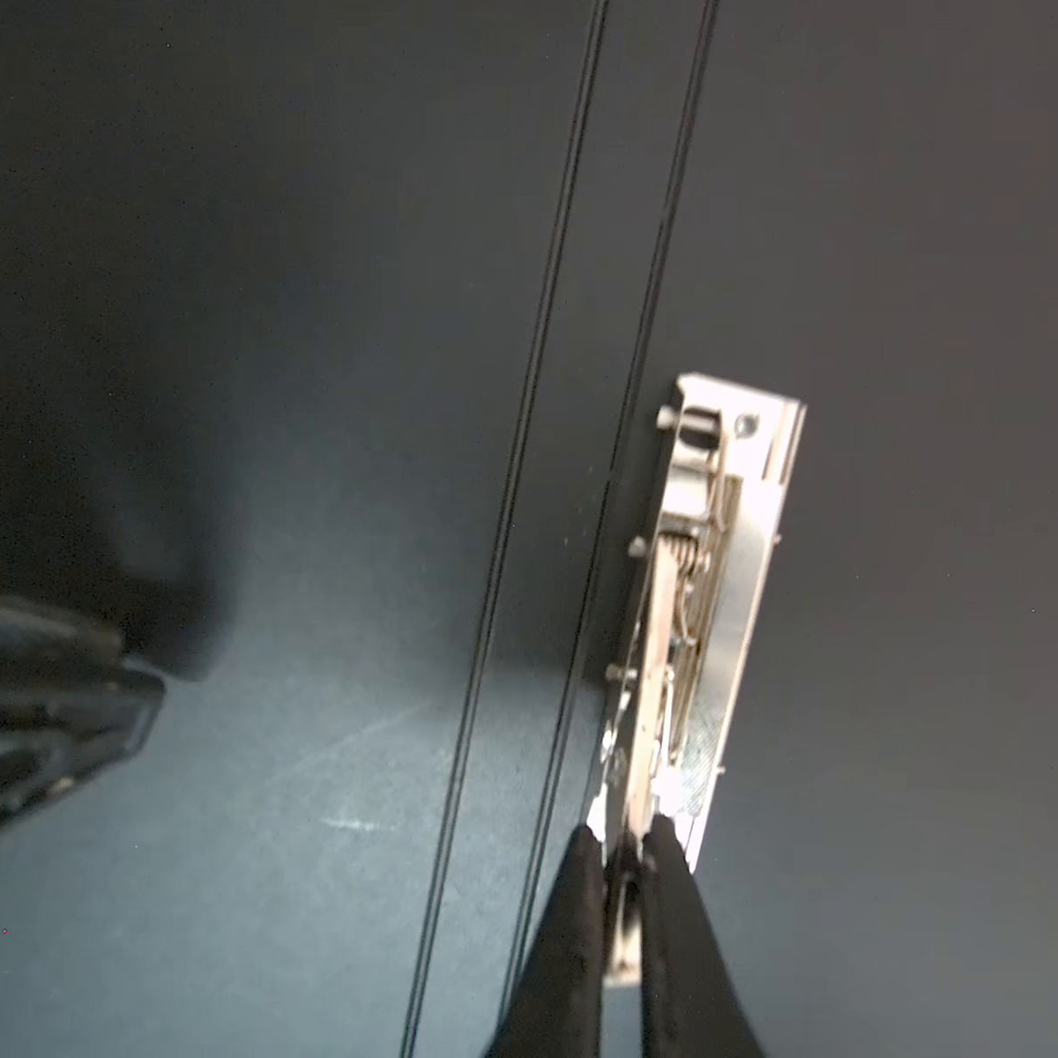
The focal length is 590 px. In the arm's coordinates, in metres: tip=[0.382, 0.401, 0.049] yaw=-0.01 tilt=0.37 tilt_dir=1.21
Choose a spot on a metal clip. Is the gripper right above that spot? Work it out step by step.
Metal clip: pixel (708, 541)
Going straight down, the gripper lands at: (586, 748)
Error right in the image ≈ 0.026 m
Error up in the image ≈ 0.042 m
Image right, in the arm's axes = (cos(yaw), sin(yaw)) = (cos(-0.01), sin(-0.01)) = (1.000, -0.010)
Image up, in the arm's axes = (-sin(yaw), cos(yaw)) = (0.010, 1.000)
Move = error right · image right + error up · image up = 0.026 · (1.000, -0.010) + 0.042 · (0.010, 1.000) = (0.026, 0.042) m
Goal = tip + move = (0.382, 0.401) + (0.026, 0.042) = (0.408, 0.443) m
Distance to move = √(0.026² + 0.042²) = 0.049 m
Lined up (within 0.02 m)? 0.049 ≥ 0.02, so no
